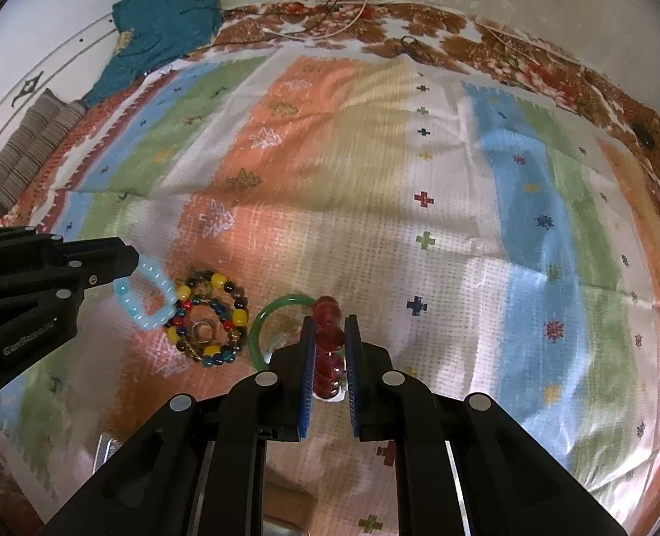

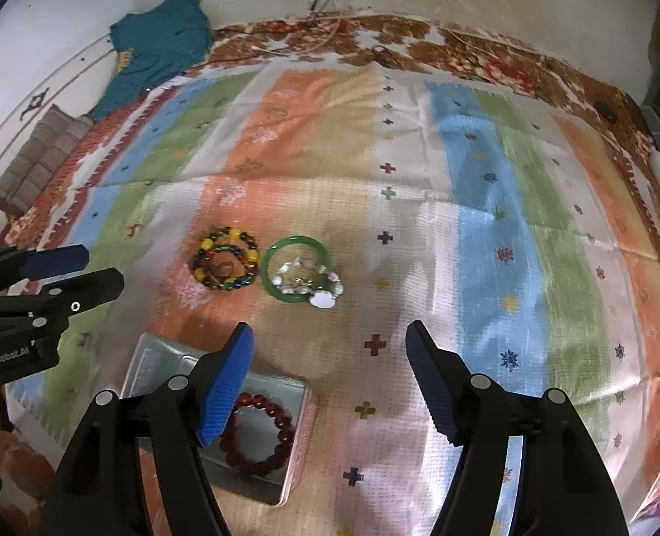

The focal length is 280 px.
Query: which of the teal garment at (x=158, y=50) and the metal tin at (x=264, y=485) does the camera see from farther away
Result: teal garment
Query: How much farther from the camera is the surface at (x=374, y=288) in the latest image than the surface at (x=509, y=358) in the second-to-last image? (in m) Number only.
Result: 0.076
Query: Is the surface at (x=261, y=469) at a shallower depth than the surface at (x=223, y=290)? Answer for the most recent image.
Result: yep
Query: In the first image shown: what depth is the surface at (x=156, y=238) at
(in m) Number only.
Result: 0.250
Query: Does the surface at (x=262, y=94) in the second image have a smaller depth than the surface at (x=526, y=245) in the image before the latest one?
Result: nope
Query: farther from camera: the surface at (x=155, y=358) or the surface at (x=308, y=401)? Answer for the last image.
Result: surface at (x=155, y=358)
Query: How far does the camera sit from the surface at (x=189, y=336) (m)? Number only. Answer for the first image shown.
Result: 0.209
